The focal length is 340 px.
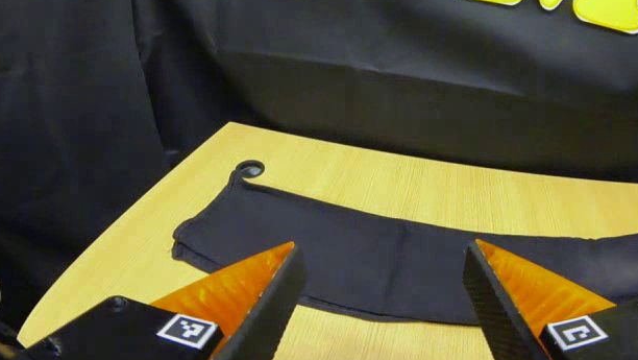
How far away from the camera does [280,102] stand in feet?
2.110

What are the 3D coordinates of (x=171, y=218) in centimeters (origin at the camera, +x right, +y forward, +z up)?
(-22.8, 47.9, -7.5)

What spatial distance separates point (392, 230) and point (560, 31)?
453 millimetres

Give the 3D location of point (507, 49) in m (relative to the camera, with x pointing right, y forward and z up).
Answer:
(0.297, 0.431, 0.231)

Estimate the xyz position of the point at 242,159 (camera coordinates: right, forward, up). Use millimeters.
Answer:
(-145, 617, 40)

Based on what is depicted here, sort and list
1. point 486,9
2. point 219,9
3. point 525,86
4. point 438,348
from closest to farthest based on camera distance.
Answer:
point 438,348 < point 486,9 < point 525,86 < point 219,9

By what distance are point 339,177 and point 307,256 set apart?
192 mm

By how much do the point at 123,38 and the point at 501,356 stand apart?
87.6 cm

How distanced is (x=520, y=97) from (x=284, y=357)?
22.23 inches

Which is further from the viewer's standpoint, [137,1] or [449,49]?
[137,1]

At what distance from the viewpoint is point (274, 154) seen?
24.77 inches

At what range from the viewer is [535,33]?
1.310 ft

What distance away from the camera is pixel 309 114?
2.100ft

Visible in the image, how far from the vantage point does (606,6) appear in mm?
316

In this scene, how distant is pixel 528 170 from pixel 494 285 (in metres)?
0.604

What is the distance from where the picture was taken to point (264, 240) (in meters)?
0.451

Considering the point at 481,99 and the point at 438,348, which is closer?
the point at 438,348

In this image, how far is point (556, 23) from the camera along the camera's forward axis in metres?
0.377

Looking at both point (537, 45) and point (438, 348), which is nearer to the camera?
point (438, 348)

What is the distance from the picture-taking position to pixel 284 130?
0.698 meters

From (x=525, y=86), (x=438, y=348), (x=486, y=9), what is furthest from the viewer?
(x=525, y=86)

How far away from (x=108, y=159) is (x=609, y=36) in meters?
1.140

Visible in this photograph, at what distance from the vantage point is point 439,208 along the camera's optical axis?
0.506 metres
